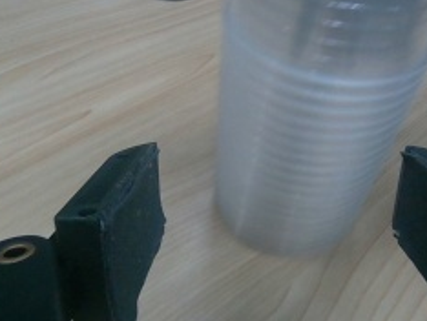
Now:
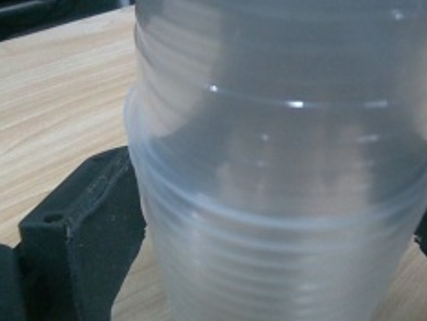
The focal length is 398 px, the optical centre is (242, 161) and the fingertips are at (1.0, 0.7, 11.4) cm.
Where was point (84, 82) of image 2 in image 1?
[103, 22]
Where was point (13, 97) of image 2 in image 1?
[38, 32]
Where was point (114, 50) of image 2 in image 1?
out of view
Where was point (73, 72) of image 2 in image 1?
[90, 12]
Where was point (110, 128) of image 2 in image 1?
[134, 61]
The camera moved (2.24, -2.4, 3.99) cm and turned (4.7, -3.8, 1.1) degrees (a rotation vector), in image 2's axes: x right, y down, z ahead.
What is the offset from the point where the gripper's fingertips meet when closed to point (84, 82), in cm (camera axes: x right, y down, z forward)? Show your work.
Match in image 1: (103, 22)
Lens distortion: small
Corrected for the turn = (103, 22) rotated by (-4.7, 3.8, -1.1) degrees = (133, 62)
Shift in x = 133 - 84 = 49 px
Pixels from centre = 133 - 242 = -109 px
Depth = (focal length · move right - pixels from centre · move ahead) / shift = (398 · 2.24 - (-109) · 3.99) / 49 = (891.52 - (-434.91)) / 49 = 1326.43 / 49 = 27.1 cm
Right of the camera = (x - centre x) · depth / focal length = (84 - 242) · 27.1 / 398 = -10.8 cm
Down from the camera = (y - centre y) · depth / focal length = (82 - 161) · 27.1 / 398 = -5.4 cm
From the fingertips = (right, down, depth) - fingertips = (-10.8, -5.4, 27.1) - (1.0, 0.7, 11.4) = (-11.8, -6.1, 15.7) cm
Between the fingers? no
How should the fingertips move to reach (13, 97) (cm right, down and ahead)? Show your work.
Match in image 1: (38, 32)
Lens distortion: small
Corrected for the turn = (38, 32) rotated by (-4.7, 3.8, -1.1) degrees = (72, 74)
Shift in x = 72 - 13 = 59 px
Pixels from centre = 72 - 242 = -170 px
Depth = (focal length · move right - pixels from centre · move ahead) / shift = (398 · 2.24 - (-170) · 3.99) / 59 = (891.52 - (-678.3)) / 59 = 1569.82 / 59 = 26.6 cm
Right of the camera ≈ -15.5 cm
Down from the camera ≈ -4.3 cm
From the fingertips = (right, down, depth) - fingertips = (-15.5, -4.3, 26.6) - (1.0, 0.7, 11.4) = (-16.5, -5.0, 15.2) cm
Between the fingers? no
